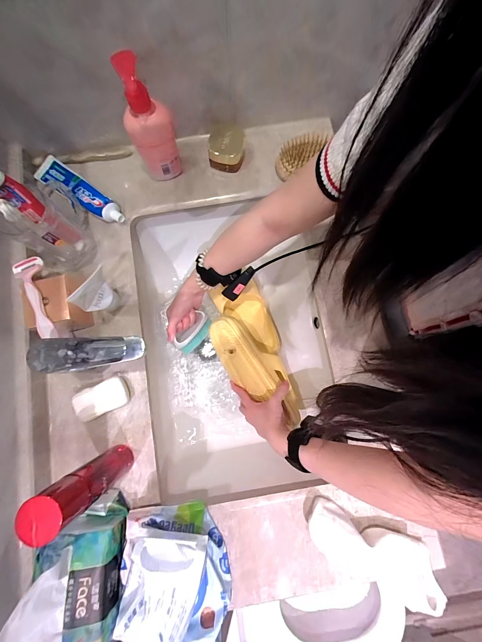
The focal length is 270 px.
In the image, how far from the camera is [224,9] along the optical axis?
35.7 centimetres

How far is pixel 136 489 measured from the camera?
42.1cm

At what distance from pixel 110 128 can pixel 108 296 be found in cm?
32.5

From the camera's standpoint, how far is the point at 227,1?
348mm

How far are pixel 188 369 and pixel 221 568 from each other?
348mm

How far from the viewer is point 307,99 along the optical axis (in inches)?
18.96

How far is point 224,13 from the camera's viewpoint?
0.363 metres

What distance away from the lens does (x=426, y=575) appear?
38.8 centimetres

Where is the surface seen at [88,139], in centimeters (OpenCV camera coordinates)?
(-29.1, -34.6, 51.3)

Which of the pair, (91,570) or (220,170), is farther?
(220,170)

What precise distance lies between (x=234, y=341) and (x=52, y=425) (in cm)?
33.2

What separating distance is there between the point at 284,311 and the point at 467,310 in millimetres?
363

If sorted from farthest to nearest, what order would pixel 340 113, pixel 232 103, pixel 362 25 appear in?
pixel 340 113
pixel 232 103
pixel 362 25

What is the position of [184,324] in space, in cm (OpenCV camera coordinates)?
(-11.8, 0.7, 56.4)

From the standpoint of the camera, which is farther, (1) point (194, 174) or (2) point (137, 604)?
(1) point (194, 174)

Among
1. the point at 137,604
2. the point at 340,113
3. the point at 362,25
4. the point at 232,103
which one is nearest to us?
the point at 137,604

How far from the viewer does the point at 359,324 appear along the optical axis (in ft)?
1.500

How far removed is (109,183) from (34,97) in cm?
14.8

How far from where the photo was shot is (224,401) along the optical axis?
60.8cm

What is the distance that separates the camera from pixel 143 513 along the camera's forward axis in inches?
15.32

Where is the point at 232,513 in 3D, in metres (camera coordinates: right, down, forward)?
(-0.012, 0.297, 0.415)

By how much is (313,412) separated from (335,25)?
615 mm

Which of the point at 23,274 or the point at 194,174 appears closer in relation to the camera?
the point at 23,274
